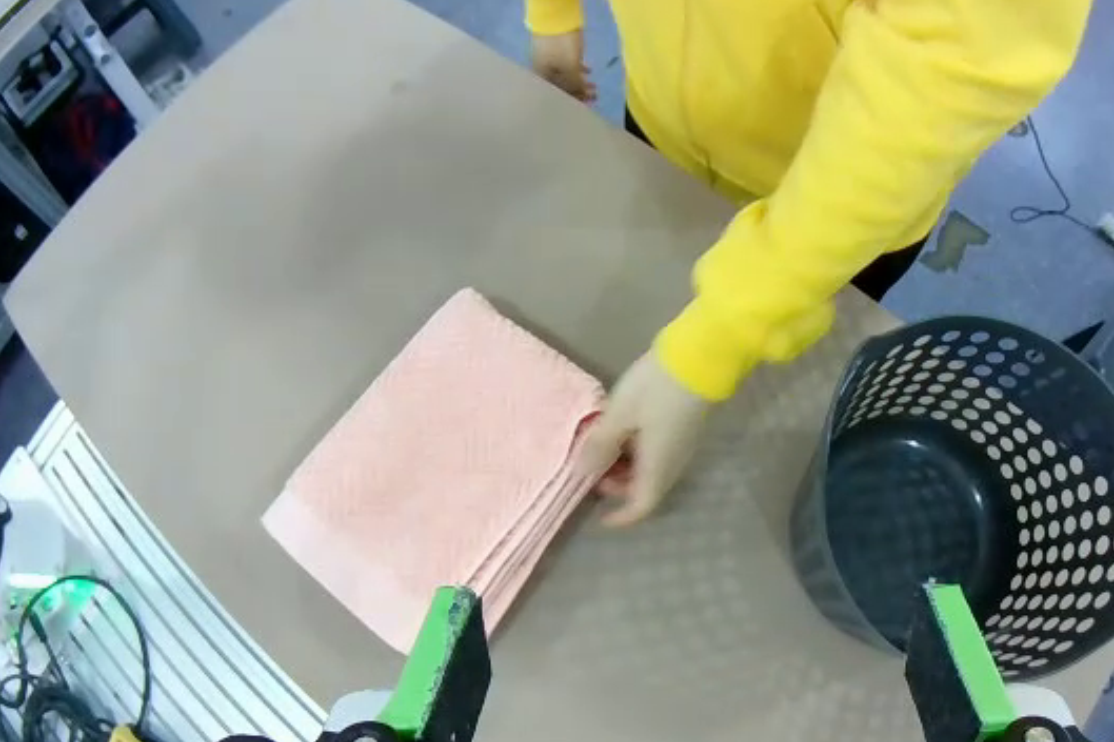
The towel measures 257mm across.
